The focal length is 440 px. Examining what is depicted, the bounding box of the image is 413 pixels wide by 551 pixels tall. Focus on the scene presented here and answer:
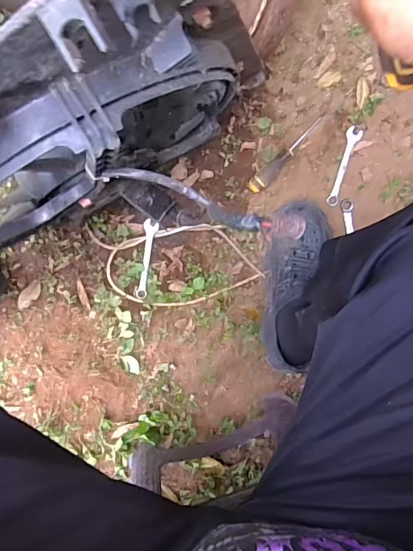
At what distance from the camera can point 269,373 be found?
2.670ft

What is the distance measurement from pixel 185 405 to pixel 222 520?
0.368 metres

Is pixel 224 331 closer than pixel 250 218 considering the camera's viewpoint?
No

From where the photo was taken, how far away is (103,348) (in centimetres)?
79.5

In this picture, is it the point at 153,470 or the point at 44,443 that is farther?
the point at 153,470

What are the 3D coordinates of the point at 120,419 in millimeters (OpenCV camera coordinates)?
(-157, 263, 800)

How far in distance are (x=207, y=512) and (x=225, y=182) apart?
1.724 feet

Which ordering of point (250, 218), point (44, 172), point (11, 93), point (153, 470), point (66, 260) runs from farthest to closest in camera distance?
point (66, 260), point (153, 470), point (44, 172), point (250, 218), point (11, 93)

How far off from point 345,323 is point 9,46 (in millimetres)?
353

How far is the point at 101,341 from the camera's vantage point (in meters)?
0.793

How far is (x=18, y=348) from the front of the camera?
78.6cm

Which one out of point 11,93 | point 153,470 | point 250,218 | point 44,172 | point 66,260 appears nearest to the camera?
point 11,93

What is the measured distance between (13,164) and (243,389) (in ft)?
2.025

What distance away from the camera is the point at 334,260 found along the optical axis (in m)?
0.633

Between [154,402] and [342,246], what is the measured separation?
1.422 ft

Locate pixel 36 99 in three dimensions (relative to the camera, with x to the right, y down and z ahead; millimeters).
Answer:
(-119, -124, 308)

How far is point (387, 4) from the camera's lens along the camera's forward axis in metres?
0.257

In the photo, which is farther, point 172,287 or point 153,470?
point 172,287

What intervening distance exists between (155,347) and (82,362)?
0.438 feet

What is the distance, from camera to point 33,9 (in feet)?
0.775

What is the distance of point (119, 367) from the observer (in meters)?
0.797

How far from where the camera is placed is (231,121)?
77.0 centimetres

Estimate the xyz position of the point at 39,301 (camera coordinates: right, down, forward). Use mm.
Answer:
(-298, 46, 782)
